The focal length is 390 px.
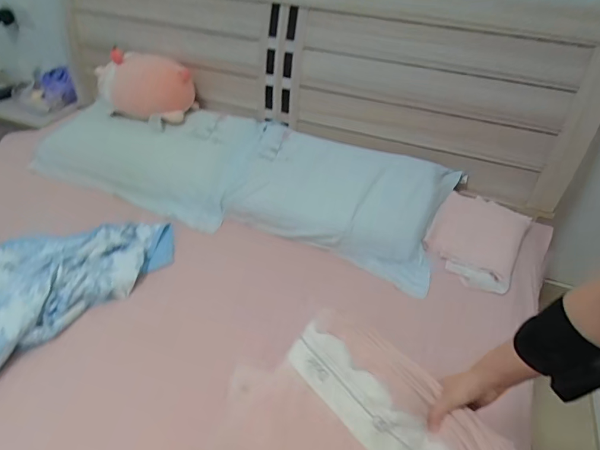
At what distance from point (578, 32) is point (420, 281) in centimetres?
74.8

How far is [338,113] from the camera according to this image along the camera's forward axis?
130.5 centimetres

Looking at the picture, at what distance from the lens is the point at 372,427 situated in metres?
0.539

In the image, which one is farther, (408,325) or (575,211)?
(575,211)

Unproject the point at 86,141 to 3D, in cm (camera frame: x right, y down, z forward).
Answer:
(-68.8, -26.8, 127.2)

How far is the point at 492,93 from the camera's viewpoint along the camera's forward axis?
1083mm

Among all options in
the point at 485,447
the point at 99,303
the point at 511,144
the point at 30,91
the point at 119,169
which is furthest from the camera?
the point at 30,91

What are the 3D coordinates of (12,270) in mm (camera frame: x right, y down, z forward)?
(-741, 117, 1020)

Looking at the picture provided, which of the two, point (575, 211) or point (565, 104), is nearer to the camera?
point (565, 104)

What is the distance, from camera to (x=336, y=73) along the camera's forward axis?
1.277 meters

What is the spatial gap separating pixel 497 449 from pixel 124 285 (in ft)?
2.815

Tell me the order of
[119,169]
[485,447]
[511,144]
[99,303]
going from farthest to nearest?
[119,169]
[511,144]
[99,303]
[485,447]

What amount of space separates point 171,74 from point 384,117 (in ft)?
2.323

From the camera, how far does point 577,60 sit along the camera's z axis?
99.7 cm

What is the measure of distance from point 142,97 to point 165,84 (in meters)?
0.095

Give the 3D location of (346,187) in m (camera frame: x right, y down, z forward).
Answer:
(0.144, -0.116, 1.210)

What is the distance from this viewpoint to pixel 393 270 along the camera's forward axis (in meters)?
1.054

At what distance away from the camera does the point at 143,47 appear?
142.8 cm

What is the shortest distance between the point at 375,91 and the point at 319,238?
0.495 meters

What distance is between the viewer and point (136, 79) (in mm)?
1283

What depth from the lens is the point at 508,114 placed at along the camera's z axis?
111.0 cm

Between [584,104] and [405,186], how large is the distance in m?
0.519

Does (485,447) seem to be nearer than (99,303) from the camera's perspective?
Yes
